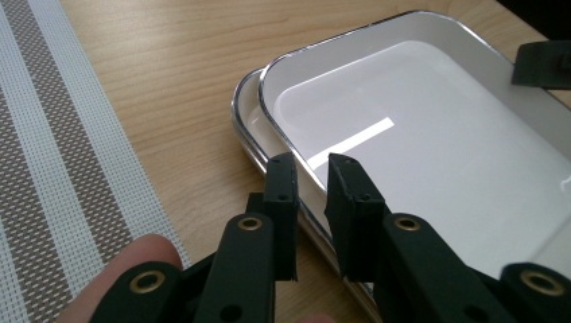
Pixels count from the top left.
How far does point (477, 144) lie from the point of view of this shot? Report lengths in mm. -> 174mm
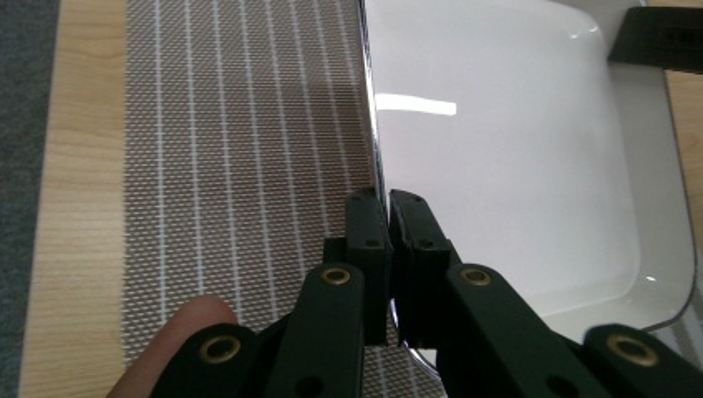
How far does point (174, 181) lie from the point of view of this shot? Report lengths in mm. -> 143mm
